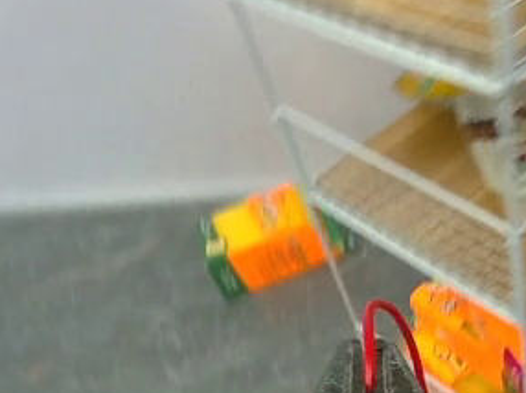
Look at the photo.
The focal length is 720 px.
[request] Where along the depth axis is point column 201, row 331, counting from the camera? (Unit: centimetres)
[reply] about 78.7 centimetres
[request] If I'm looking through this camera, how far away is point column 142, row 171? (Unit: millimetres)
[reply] about 987 millimetres
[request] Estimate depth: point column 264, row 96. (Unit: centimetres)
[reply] about 85.5 centimetres
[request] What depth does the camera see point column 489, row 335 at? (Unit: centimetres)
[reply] about 51.1 centimetres
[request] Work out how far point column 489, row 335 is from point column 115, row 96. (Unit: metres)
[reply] about 0.570 metres
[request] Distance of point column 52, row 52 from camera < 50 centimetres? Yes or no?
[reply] no
